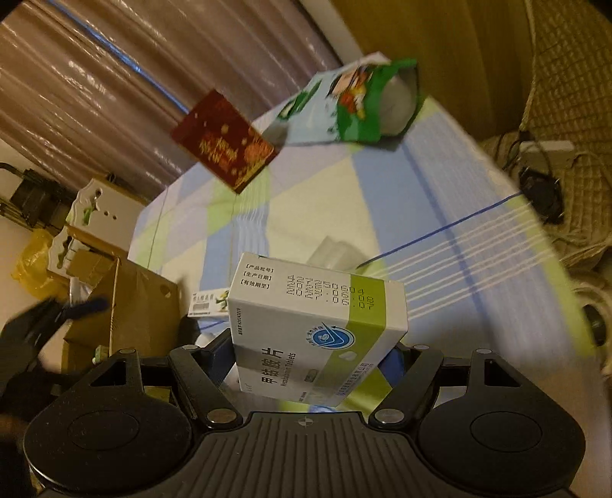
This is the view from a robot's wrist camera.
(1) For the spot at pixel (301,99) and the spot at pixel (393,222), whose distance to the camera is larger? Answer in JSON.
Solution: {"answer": "spot at pixel (301,99)"}
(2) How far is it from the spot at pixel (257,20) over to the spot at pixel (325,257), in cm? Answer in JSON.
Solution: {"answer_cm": 130.0}
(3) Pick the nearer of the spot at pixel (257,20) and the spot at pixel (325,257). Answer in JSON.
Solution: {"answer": "spot at pixel (325,257)"}
